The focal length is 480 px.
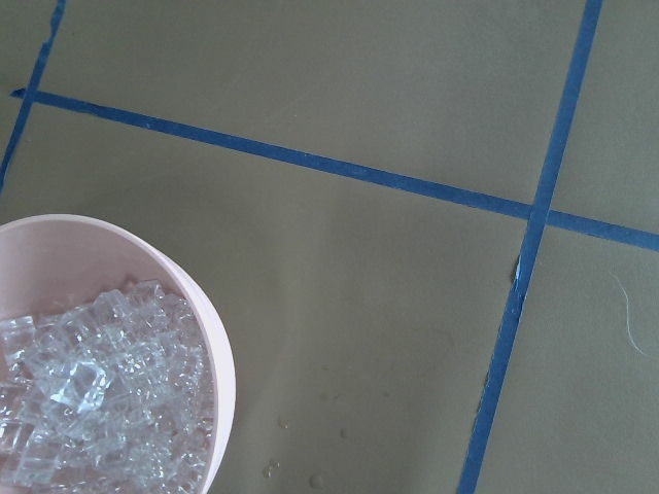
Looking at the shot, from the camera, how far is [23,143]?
385 millimetres

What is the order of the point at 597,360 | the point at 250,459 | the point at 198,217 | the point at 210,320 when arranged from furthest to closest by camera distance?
1. the point at 198,217
2. the point at 250,459
3. the point at 597,360
4. the point at 210,320

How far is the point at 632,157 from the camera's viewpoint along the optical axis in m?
0.30

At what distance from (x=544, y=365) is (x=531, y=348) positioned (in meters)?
0.01

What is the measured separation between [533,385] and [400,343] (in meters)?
0.09

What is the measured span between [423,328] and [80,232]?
0.22 m

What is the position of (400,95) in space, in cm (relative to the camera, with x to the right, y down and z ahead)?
(4.9, -10.5, 33.4)

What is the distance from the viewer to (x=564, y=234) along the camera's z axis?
30.5cm

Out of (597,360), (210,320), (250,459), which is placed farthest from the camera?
(250,459)

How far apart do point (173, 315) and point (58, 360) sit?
0.248ft

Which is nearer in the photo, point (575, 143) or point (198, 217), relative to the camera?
point (575, 143)

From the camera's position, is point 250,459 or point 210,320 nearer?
point 210,320

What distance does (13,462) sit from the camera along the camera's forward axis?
0.30 meters

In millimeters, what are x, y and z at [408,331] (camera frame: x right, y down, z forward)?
(51, 57, 315)

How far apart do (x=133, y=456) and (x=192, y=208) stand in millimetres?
169

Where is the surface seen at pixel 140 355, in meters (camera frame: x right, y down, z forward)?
(-0.116, 0.067, 0.290)

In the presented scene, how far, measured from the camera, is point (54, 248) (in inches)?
11.49

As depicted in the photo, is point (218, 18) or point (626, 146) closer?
point (626, 146)

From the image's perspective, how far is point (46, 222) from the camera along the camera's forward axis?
0.26 m

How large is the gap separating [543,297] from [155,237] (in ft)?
0.90

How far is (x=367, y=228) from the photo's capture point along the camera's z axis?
1.074 ft

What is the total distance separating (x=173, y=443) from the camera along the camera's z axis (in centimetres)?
29.0

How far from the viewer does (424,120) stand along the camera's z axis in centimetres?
32.9
